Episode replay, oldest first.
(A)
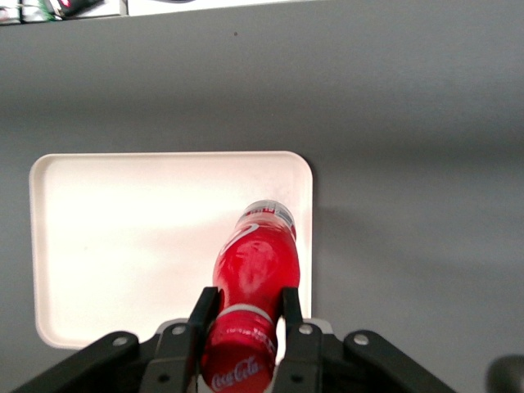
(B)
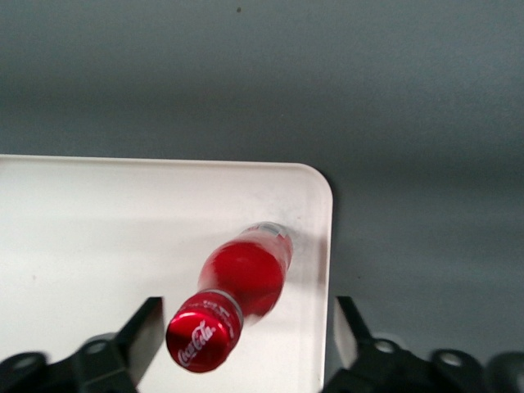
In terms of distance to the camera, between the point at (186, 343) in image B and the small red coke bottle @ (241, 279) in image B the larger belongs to the small red coke bottle @ (241, 279) in image B.
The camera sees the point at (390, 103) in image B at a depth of 29.1 cm.
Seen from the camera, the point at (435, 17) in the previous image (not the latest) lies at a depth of 36.5 cm.
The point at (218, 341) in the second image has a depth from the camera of 12.2 cm.
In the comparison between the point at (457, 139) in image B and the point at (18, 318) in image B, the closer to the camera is the point at (457, 139) in image B.
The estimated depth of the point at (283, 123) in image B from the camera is 30.1 cm.
